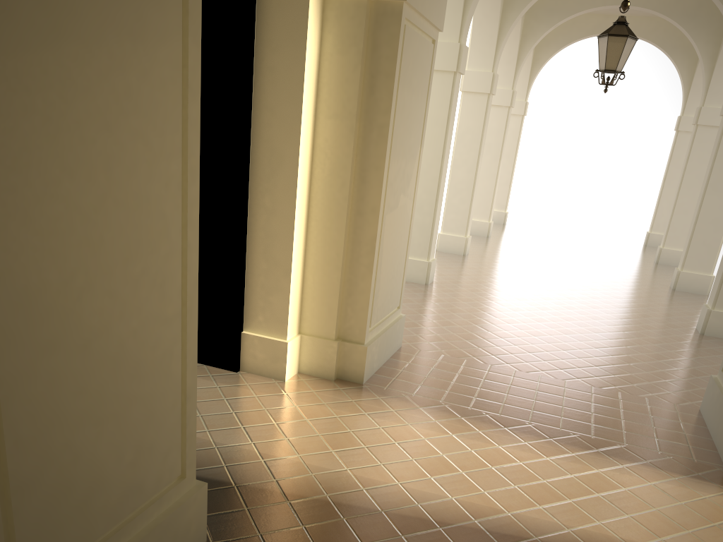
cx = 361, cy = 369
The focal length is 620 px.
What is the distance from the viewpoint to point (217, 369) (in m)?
6.52

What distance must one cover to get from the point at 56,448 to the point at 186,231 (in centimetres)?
121

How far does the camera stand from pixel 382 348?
7.01 m

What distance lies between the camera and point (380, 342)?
270 inches

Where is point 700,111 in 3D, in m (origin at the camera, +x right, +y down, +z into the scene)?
(8.54, -6.52, 15.60)

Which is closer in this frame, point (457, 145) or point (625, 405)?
point (625, 405)

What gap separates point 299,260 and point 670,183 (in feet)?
58.0

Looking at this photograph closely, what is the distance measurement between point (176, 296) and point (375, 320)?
148 inches

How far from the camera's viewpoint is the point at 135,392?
2950 mm

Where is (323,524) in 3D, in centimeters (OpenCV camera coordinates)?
(-26, 105, 417)

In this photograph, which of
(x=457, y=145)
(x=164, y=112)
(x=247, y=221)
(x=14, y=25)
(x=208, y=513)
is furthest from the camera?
(x=457, y=145)

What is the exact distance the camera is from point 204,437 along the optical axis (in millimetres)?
5112

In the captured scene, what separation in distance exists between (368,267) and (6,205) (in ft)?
14.2

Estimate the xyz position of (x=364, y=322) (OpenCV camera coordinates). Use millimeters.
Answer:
(33, -491, 6391)

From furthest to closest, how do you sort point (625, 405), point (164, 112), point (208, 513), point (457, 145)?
1. point (457, 145)
2. point (625, 405)
3. point (208, 513)
4. point (164, 112)

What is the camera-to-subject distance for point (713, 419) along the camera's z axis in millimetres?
6322

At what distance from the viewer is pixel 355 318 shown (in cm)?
641

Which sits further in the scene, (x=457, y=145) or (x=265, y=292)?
(x=457, y=145)

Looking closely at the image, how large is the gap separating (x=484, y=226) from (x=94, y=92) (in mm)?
16796

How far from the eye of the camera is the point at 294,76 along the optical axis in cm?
546

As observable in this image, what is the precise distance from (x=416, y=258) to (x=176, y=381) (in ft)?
28.1

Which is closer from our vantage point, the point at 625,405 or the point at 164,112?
the point at 164,112

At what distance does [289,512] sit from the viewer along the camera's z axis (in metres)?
4.26
